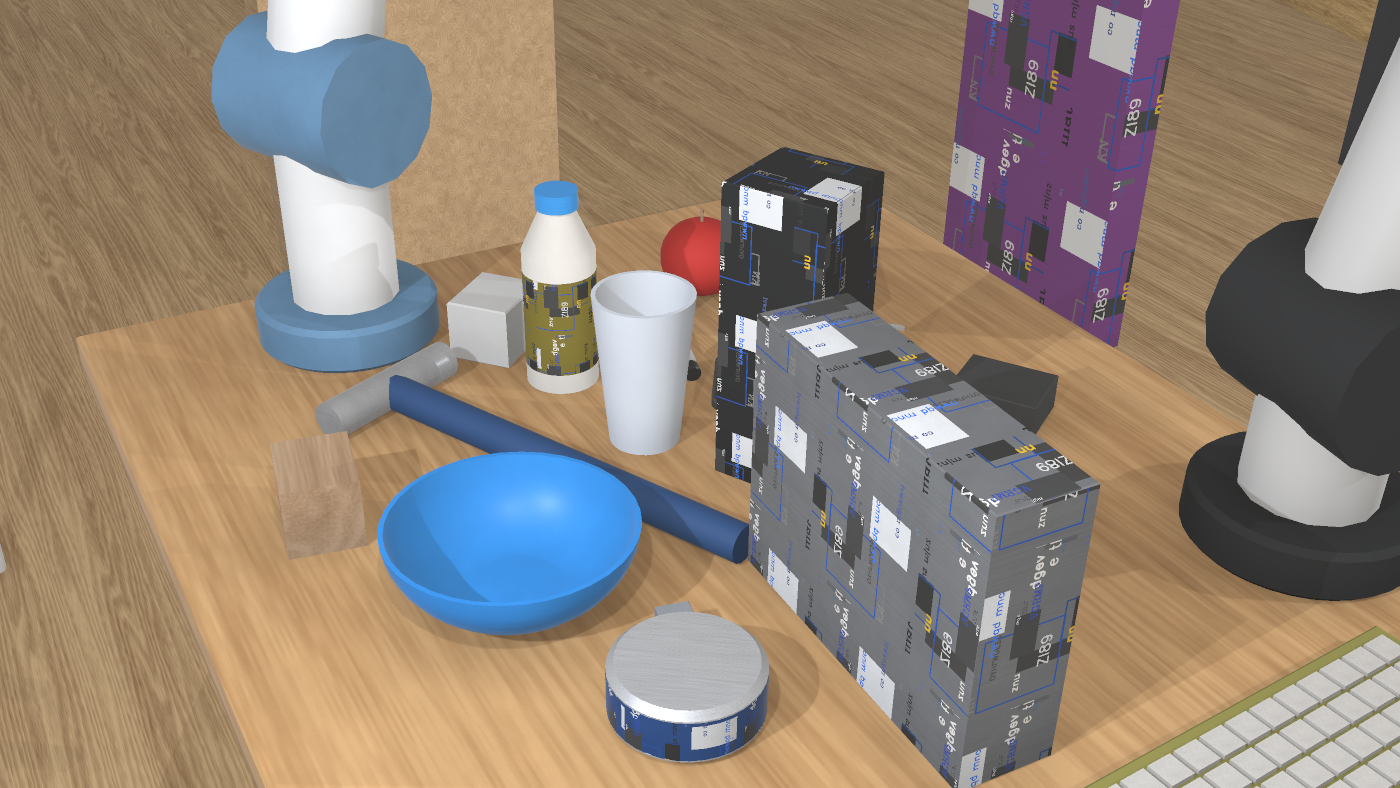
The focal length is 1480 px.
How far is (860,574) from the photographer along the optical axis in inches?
30.30

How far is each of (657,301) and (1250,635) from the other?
0.424 meters

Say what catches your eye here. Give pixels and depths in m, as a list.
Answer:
- hammer (502, 435): 0.969 m
- bowl (510, 540): 0.898 m

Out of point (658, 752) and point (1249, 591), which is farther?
point (1249, 591)

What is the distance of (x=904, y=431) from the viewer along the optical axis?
2.311 feet

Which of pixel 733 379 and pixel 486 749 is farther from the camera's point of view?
pixel 733 379

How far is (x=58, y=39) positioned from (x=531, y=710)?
4.204 metres

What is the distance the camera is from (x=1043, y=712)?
73.4cm

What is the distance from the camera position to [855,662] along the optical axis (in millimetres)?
797

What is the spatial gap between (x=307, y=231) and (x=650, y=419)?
0.291 meters

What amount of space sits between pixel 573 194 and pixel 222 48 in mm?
267

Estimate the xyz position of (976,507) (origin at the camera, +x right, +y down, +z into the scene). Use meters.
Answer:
(0.123, 0.051, 0.658)

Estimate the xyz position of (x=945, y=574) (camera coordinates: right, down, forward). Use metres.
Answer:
(0.115, 0.085, 0.695)

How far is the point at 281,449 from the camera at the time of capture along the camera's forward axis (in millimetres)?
904

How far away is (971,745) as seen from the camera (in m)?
0.718

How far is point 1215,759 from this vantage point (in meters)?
0.732

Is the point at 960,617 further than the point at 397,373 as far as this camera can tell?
No

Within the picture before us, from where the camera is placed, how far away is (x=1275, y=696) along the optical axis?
77.2cm
